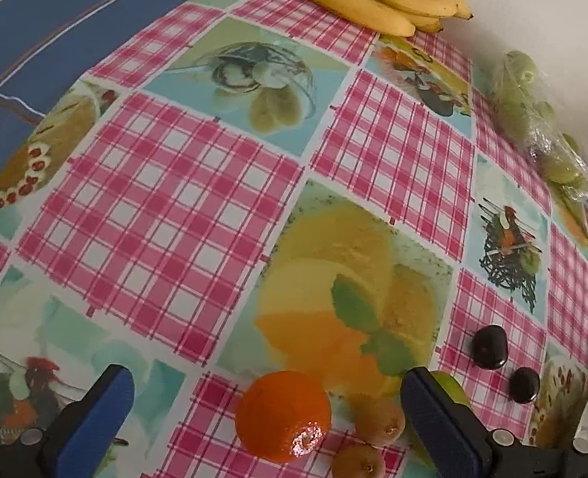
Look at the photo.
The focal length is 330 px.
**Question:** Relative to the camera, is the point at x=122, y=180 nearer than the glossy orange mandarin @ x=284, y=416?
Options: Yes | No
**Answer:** No

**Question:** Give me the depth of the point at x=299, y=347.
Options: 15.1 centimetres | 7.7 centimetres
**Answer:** 15.1 centimetres

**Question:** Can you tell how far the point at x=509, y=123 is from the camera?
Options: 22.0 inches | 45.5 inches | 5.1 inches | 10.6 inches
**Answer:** 10.6 inches

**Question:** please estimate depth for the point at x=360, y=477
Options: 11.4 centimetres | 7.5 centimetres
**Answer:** 11.4 centimetres

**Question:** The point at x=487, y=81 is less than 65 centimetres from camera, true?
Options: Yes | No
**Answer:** Yes

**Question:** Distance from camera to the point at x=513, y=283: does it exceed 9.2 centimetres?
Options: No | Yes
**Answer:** Yes

